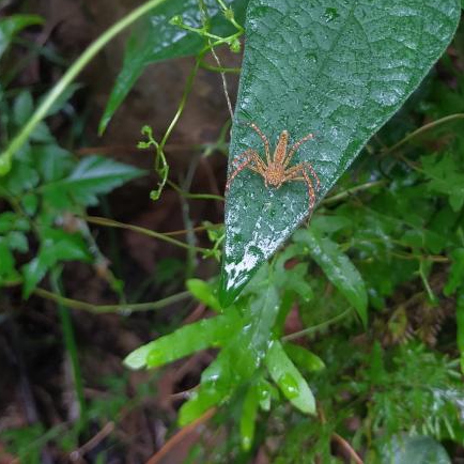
Q1. Are the camera and the orange-brown spider located at column 277, row 165 separated by more than 47 cm?
A1. No

Q2. What's farther from the viewpoint: the spot at pixel column 297, row 93 or the spot at pixel column 415, row 216? Reply in plain English.
A2. Of the spot at pixel column 297, row 93 and the spot at pixel column 415, row 216, the one farther from the camera is the spot at pixel column 415, row 216.

Q3. Which has the larger distance to the camera, the heart-shaped leaf located at column 330, row 60 or the spot at pixel column 335, row 341? Reply in plain English.
A3. Measured from the camera, the farther of the heart-shaped leaf located at column 330, row 60 and the spot at pixel column 335, row 341 is the spot at pixel column 335, row 341.

Q4. Say the depth of the spot at pixel column 293, row 132. (Unit: cm) Reply in plain English.
A4. From the viewpoint of this photo, the spot at pixel column 293, row 132 is 25.2 cm away.

Q5. how far between the spot at pixel column 335, row 341 and the orange-brown spider located at column 277, row 165
(Unit: cm) Reply in plain English.
A5. The distance from the spot at pixel column 335, row 341 to the orange-brown spider located at column 277, row 165 is 15.2 cm.

Q6. In the actual world, the heart-shaped leaf located at column 330, row 60 is how far from the spot at pixel column 297, row 93? (Unit: cm) Reply in plain English.
A6. Between the heart-shaped leaf located at column 330, row 60 and the spot at pixel column 297, row 93, the distance is 1.3 cm.

